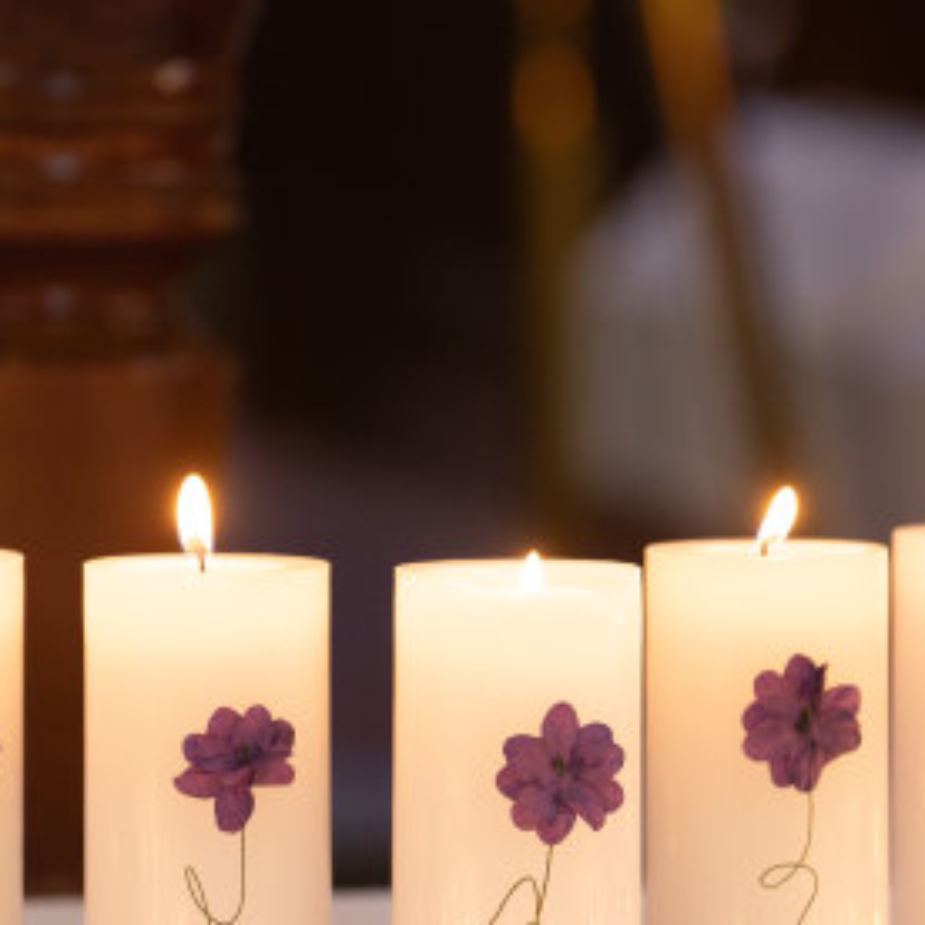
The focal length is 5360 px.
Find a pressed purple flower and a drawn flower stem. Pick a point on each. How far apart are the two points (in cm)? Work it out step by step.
Pressed purple flower: pixel (561, 775), depth: about 146.0 cm
Drawn flower stem: pixel (795, 869), depth: about 151.1 cm
Difference across the image: about 7.3 cm
Depth difference = 151.1 - 146.0 = 5.1 cm
Straight-line distance = sqrt(difference across the image^2 + depth difference^2) = sqrt(7.3^2 + 5.1^2) = 8.9 cm
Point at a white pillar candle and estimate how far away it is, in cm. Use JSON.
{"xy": [206, 812], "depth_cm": 146.6}
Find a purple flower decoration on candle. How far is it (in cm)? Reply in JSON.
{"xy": [799, 752], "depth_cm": 150.6}
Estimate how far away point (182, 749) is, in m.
1.465
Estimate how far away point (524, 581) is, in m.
1.481
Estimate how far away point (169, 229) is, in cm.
190.1
